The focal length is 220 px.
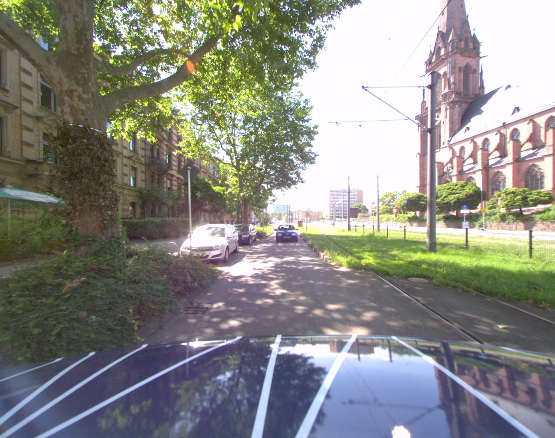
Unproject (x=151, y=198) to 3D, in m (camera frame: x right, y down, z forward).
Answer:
(-14.63, -2.31, 25.98)

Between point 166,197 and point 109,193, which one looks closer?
point 109,193

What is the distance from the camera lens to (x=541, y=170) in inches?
1454

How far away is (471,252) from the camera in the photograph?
10.2m

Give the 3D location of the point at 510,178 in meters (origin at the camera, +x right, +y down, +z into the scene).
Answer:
(41.76, -7.25, 39.84)

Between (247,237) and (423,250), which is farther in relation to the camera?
(247,237)

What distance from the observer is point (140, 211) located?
24.7 metres

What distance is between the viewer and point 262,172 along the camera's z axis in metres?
22.4

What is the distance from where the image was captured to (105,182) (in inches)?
167

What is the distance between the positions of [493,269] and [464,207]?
32684 mm

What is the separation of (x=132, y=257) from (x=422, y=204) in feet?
178

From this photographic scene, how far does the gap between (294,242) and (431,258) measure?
10231 mm

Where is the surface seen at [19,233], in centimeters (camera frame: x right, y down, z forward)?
(-927, 51, 808)

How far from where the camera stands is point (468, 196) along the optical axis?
3513 cm

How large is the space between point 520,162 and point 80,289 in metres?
59.4

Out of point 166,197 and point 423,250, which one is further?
point 166,197

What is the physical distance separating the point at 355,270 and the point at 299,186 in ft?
54.5

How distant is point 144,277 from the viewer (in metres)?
4.14

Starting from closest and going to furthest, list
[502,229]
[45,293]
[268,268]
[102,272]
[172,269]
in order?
[45,293] < [102,272] < [172,269] < [268,268] < [502,229]

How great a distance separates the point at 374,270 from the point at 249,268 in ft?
13.8

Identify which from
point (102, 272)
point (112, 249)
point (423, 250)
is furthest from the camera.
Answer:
point (423, 250)

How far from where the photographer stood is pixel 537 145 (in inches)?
1583

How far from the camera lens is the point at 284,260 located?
31.5 feet
